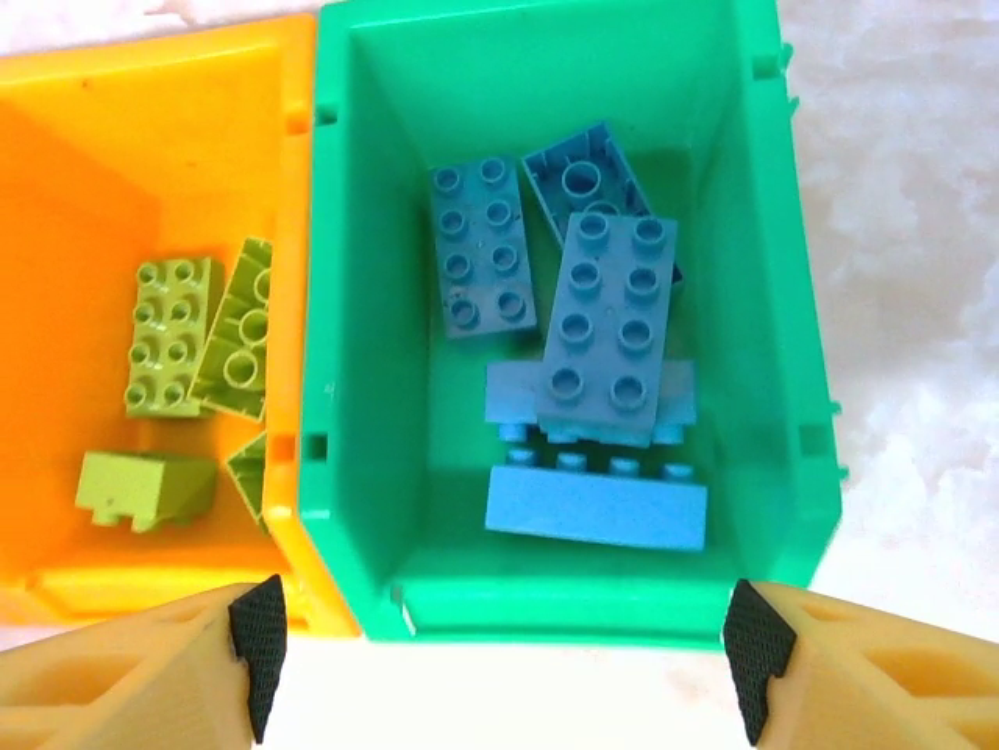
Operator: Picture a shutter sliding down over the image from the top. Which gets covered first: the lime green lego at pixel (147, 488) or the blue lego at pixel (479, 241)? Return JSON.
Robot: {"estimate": "the blue lego"}
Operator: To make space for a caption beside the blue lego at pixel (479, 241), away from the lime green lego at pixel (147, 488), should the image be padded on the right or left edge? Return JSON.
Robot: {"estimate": "right"}
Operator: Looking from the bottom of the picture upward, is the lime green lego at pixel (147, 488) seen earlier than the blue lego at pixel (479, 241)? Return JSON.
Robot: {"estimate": "yes"}
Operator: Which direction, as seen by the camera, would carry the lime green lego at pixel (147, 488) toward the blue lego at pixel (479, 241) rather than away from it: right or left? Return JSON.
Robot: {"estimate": "right"}
